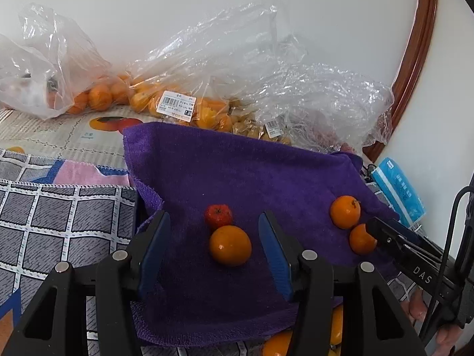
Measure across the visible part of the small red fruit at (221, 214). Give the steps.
True size ≈ 2.3 cm
Opposite edges: (204, 220), (231, 211)
Size in pixels = √((231 - 204)² + (220 - 211)²) = 28 px
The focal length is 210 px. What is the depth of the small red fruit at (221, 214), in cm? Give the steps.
Depth = focal length · true size / size in pixels = 210 · 2.3 / 28 = 17.2 cm
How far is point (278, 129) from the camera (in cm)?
32.0
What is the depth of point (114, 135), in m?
0.24
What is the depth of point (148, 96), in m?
0.29
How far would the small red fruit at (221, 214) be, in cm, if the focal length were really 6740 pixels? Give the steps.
Depth = focal length · true size / size in pixels = 6740 · 2.3 / 28 = 553.6 cm
